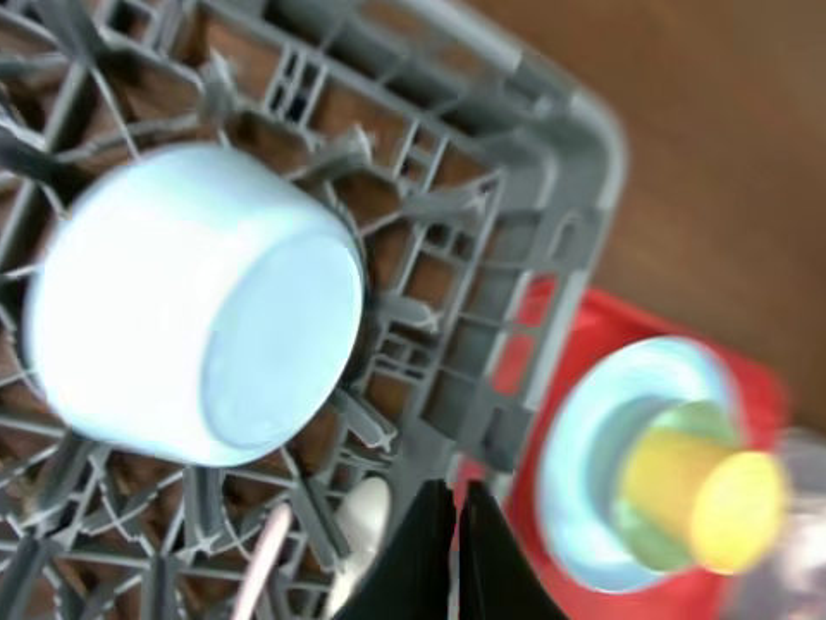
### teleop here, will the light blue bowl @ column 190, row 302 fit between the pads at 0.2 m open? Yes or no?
Yes

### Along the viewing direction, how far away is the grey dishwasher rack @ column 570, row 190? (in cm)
26.9 cm

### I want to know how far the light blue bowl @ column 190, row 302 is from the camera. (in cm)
17.0 cm

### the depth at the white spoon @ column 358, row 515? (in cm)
28.7 cm

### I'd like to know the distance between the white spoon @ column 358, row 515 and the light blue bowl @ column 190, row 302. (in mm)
162 mm

